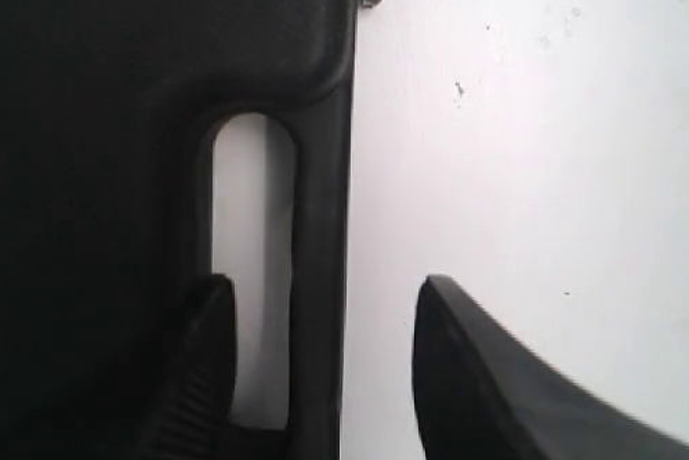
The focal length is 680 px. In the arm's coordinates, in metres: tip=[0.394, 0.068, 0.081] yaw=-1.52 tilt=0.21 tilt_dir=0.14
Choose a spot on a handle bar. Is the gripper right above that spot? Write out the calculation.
Handle bar: at (321, 184)
Spot straight below the gripper: (322, 266)
Error right in the image ≈ -0.001 m
Error up in the image ≈ 0.021 m
Image right, in the arm's axes = (cos(yaw), sin(yaw)) = (cos(-1.52), sin(-1.52)) = (0.051, -0.999)
Image up, in the arm's axes = (-sin(yaw), cos(yaw)) = (0.999, 0.051)
Move = error right · image right + error up · image up = -0.001 · (0.051, -0.999) + 0.021 · (0.999, 0.051) = (0.021, 0.002) m
Goal = tip + move = (0.394, 0.068) + (0.021, 0.002) = (0.415, 0.070) m
Length of the move = √(0.021² + 0.002²) = 0.021 m
Lined up (within 0.02 m)? 0.021 ≥ 0.02, so no
